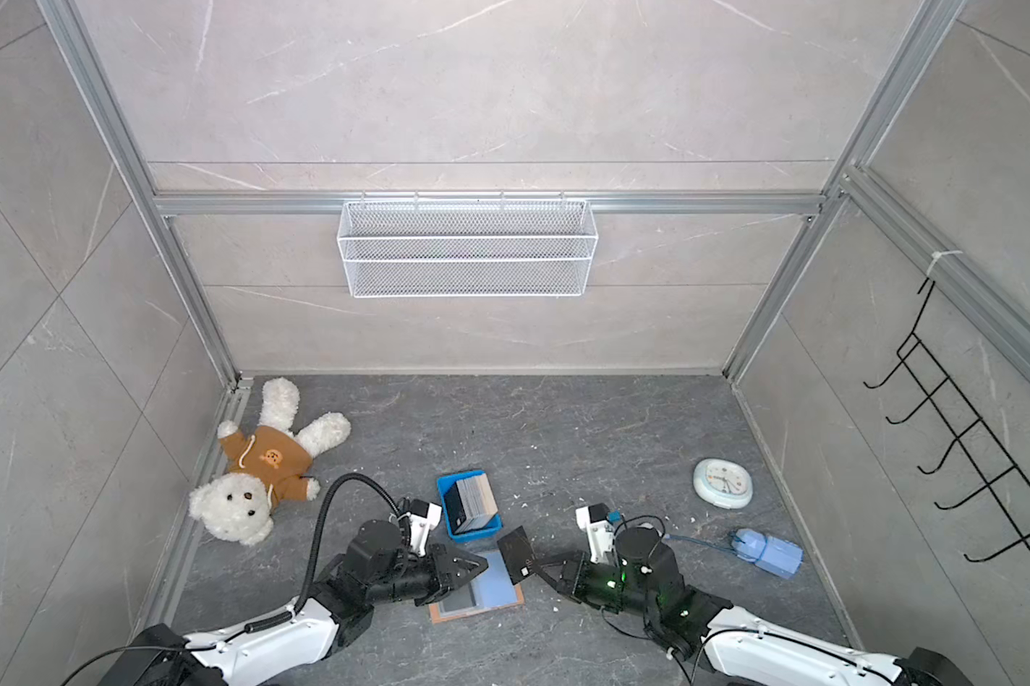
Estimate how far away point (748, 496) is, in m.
1.000
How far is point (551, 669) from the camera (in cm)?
82.5
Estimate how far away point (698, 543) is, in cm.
95.4
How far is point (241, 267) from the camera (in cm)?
105.7
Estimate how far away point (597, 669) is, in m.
0.822
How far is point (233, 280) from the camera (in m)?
1.080
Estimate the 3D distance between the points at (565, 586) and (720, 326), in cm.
77.0
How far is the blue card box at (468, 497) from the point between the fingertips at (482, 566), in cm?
18.1
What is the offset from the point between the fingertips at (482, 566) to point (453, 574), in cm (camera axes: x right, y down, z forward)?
-4.3, -0.5, -5.9
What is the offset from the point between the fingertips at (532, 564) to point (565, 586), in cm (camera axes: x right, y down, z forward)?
3.1, 0.3, -9.6
